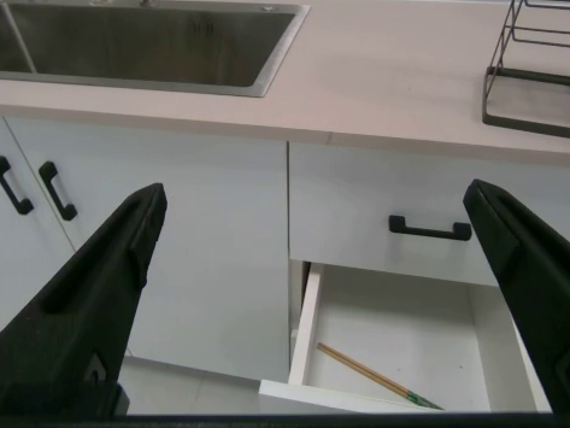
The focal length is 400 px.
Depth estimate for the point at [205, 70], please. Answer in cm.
about 88.8 centimeters
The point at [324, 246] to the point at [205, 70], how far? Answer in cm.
about 53.7 centimeters
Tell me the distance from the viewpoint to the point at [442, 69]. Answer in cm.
about 57.1 centimeters
